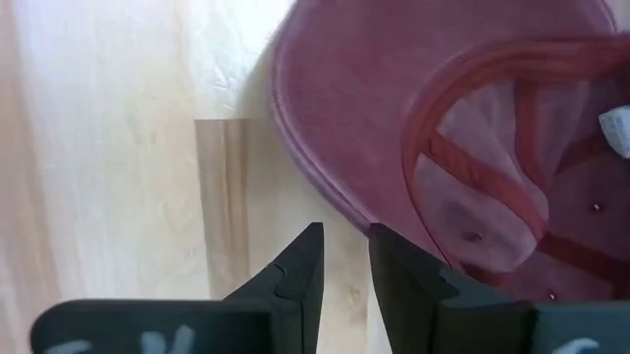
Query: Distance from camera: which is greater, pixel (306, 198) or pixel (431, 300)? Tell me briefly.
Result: I'd go with pixel (306, 198).
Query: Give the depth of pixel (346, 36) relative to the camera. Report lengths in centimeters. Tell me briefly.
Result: The depth is 14.5 centimetres.
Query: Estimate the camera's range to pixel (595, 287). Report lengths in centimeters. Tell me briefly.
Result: About 19.8 centimetres.
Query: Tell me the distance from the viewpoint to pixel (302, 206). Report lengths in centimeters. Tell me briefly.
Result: I'd say 15.8 centimetres.
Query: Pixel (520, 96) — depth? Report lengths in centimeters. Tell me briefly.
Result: It's roughly 18.1 centimetres from the lens.
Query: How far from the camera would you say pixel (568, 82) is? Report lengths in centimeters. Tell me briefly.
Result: 18.0 centimetres or so.
